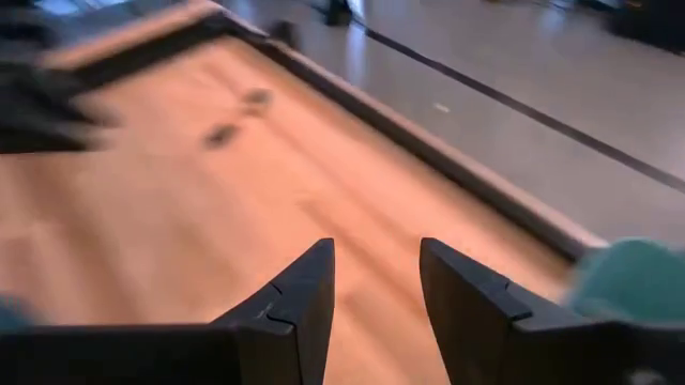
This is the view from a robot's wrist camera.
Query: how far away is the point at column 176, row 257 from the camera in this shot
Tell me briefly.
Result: Around 35.0 centimeters.
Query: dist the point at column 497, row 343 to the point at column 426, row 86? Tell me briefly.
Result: Around 211.1 centimeters, point to point.
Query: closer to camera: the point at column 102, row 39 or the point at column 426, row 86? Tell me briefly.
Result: The point at column 102, row 39 sits closer.
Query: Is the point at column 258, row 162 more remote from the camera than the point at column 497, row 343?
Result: Yes
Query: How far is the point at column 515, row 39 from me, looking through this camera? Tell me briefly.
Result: Estimated at 230.7 centimeters.
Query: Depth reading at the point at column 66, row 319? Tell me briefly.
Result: Roughly 31.4 centimeters from the viewpoint.
